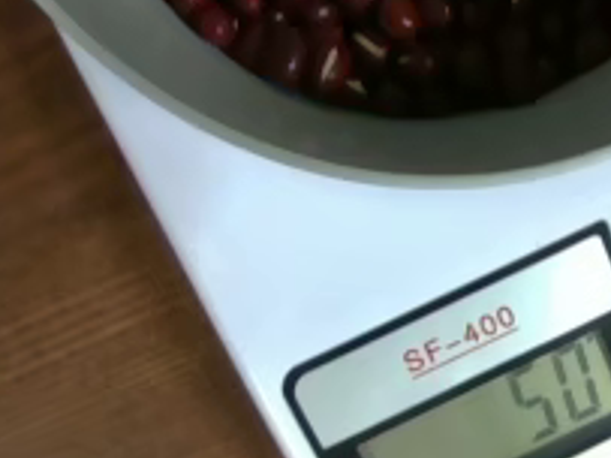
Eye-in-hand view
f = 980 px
what is distance of the spot at pixel (302,254) to the camera
Roughly is fine.
18 cm
So how far away from us is the spot at pixel (564,329) in this picture? Roughly is fine.
18 cm
What distance is the spot at pixel (293,173) from the camera at? Roughly is fine.
18 cm
Work out how far the spot at pixel (492,363) is from the spot at pixel (109,91). Roughly is fine.
8 cm
Can you tell how far the spot at pixel (109,91) is from the camera? Roughly is fine.
18 cm
